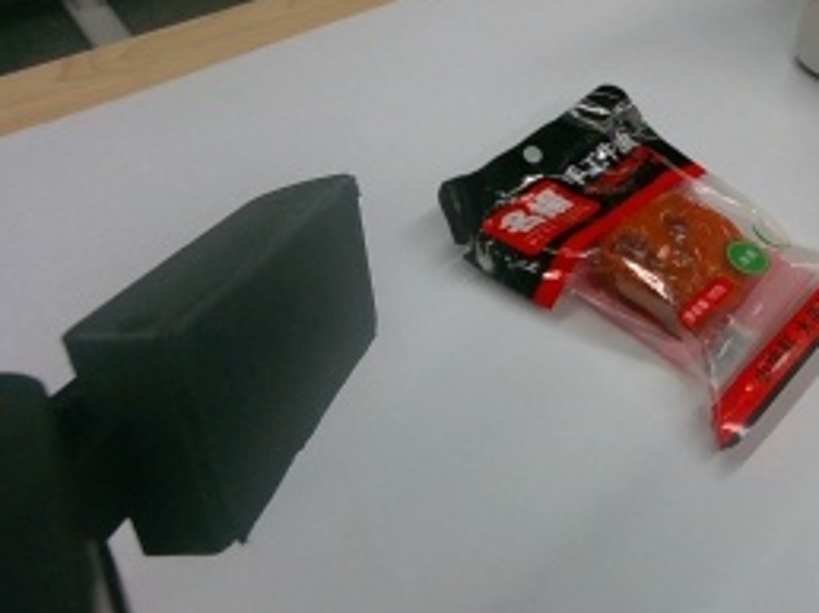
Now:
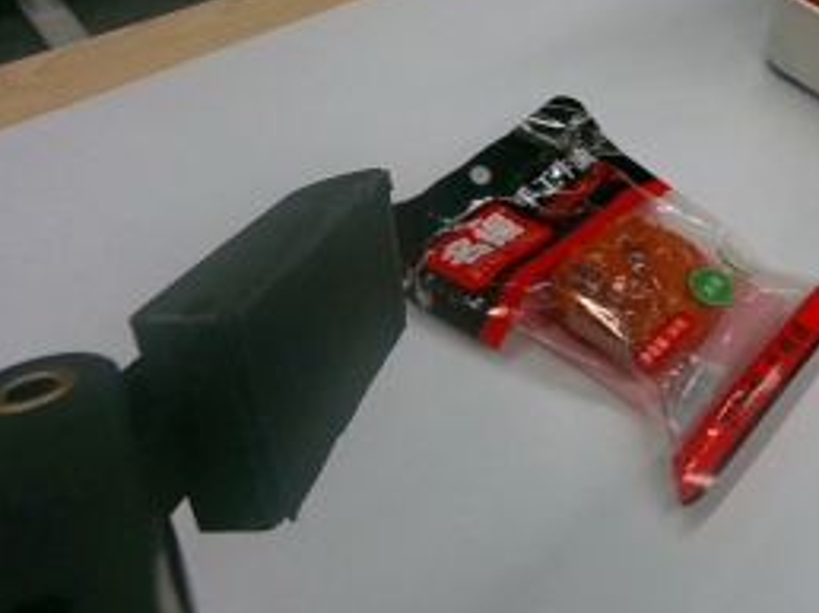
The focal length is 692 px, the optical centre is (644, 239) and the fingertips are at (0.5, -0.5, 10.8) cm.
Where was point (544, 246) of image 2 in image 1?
[593, 218]
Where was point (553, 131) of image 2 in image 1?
[599, 117]
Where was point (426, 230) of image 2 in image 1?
[485, 202]
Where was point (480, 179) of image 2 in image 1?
[533, 158]
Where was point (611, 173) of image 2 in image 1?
[651, 156]
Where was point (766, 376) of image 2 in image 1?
[797, 340]
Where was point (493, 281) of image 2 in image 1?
[547, 247]
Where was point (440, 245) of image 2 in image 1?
[498, 216]
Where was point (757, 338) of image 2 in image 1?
[787, 306]
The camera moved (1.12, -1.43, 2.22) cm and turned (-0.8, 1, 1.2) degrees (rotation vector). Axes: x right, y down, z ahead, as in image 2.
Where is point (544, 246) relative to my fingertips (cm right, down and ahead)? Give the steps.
In image 1: (593, 218)
Lens distortion: small
Without the rotation = (593, 218) rotated by (0.8, -1, -1.2) degrees = (580, 209)
Shift in y = 209 − 246 = -37 px
Pixels from centre = 209 − 239 = -30 px
Depth = (focal length × move down − pixels from centre × move ahead) / shift = (692 × (-1.43) − (-30) × 2.22) / (-37) = (-989.56 − (-66.6)) / (-37) = -922.96 / (-37) = 24.9 cm
Right of the camera = (x − centre x) × depth / focal length = (544 − 644) × 24.9 / 692 = -3.6 cm
Down from the camera = (y − centre y) × depth / focal length = (246 − 239) × 24.9 / 692 = 0.3 cm
From the fingertips = (right, down, depth) − fingertips = (-3.6, 0.3, 24.9) − (0.5, -0.5, 10.8) = (-4.1, 0.8, 14.1) cm
Is that point where the fingertips would close? no
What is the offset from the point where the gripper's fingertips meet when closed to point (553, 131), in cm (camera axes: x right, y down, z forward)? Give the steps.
In image 1: (599, 117)
Lens distortion: small
Without the rotation = (599, 117) rotated by (0.8, -1, -1.2) degrees = (584, 108)
Shift in x = 584 − 553 = 31 px
Pixels from centre = 584 − 644 = -60 px
Depth = (focal length × move right − pixels from centre × move ahead) / shift = (692 × 1.12 − (-60) × 2.22) / 31 = (775.04 − (-133.2)) / 31 = 908.24 / 31 = 29.3 cm
Right of the camera = (x − centre x) × depth / focal length = (553 − 644) × 29.3 / 692 = -3.9 cm
Down from the camera = (y − centre y) × depth / focal length = (131 − 239) × 29.3 / 692 = -4.6 cm
From the fingertips = (right, down, depth) − fingertips = (-3.9, -4.6, 29.3) − (0.5, -0.5, 10.8) = (-4.4, -4.1, 18.5) cm
Is that point where the fingertips would close? no
